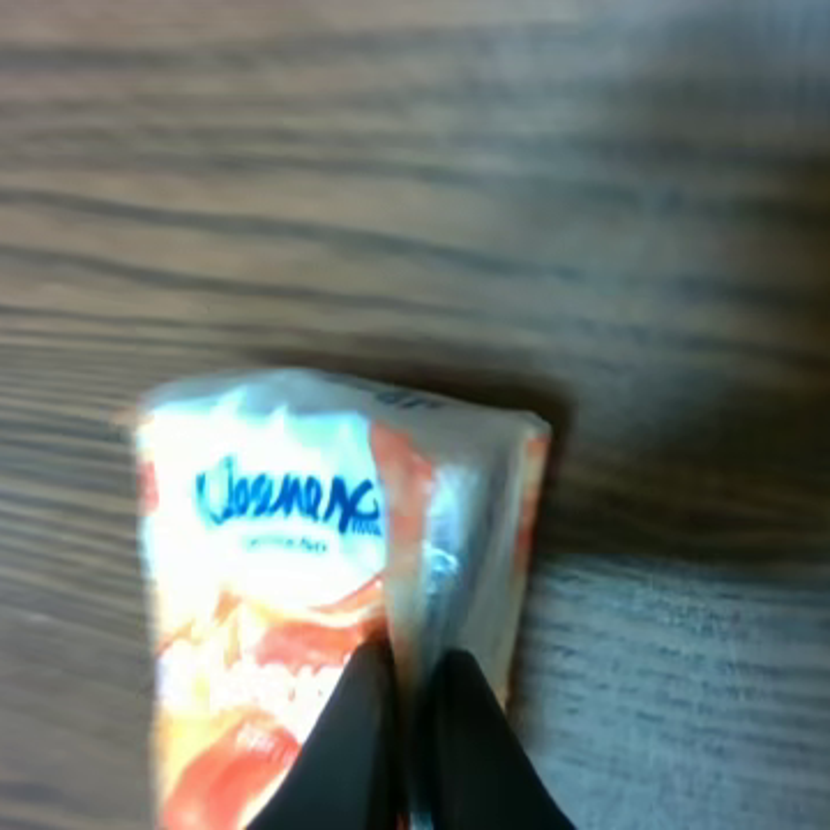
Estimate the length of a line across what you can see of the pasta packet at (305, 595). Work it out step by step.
Physical size ≈ 5.9 cm
Edges: (153, 605), (524, 583)
Size in the image = sqrt((524 - 153)^2 + (605 - 583)^2) = 372 px
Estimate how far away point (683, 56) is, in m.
0.084
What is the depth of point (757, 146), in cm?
8.4
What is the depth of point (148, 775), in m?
0.156
